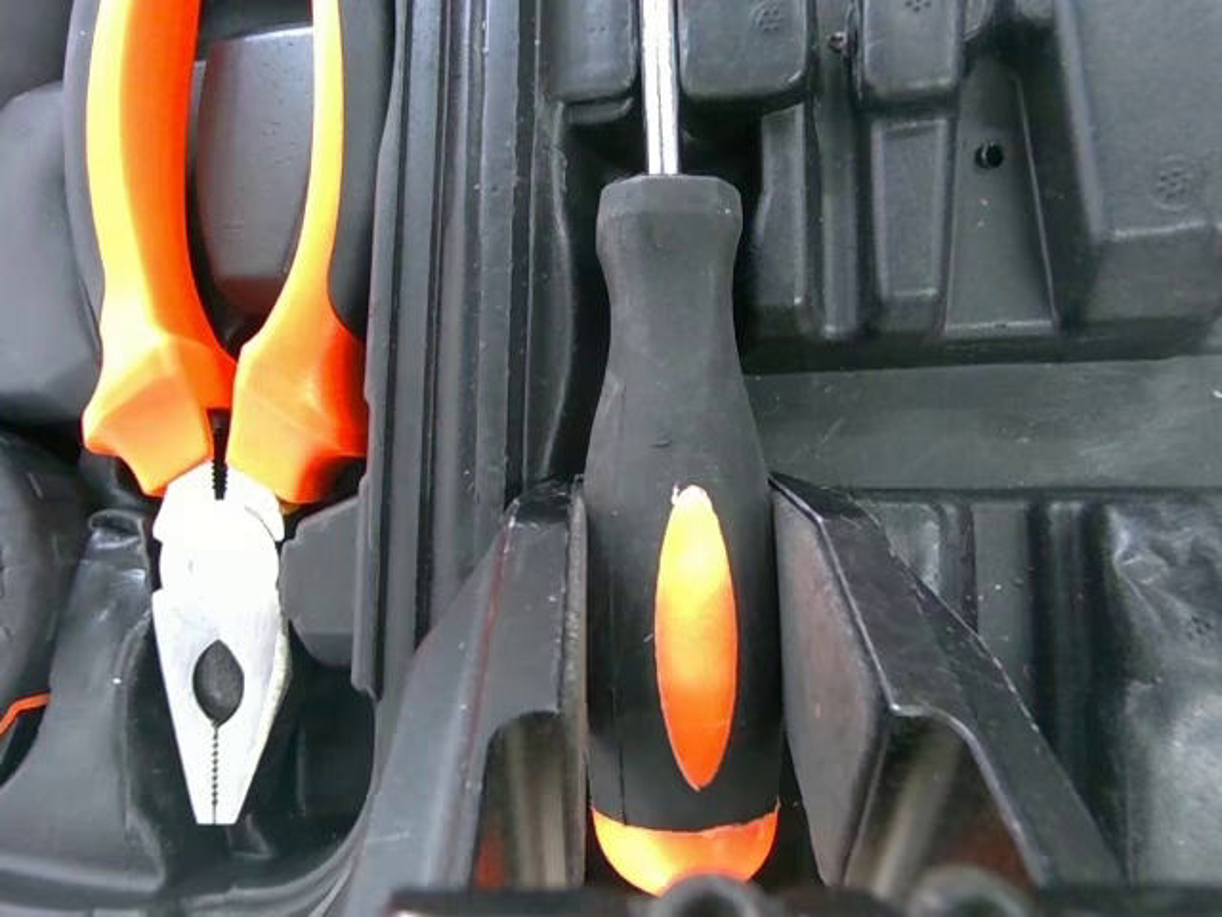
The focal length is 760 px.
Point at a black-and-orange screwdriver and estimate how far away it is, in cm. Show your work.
Position in the image: (678, 631)
Edges: (590, 446), (758, 444)
Size in the image = √((758 - 590)² + (446 - 444)²) = 168 px
Real size ≈ 1.8 cm
Depth = focal length × real size / size in the image = 760 × 1.8 / 168 = 8.1 cm
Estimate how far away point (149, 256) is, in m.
0.106
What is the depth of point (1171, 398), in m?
0.094
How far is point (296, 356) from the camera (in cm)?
10.0
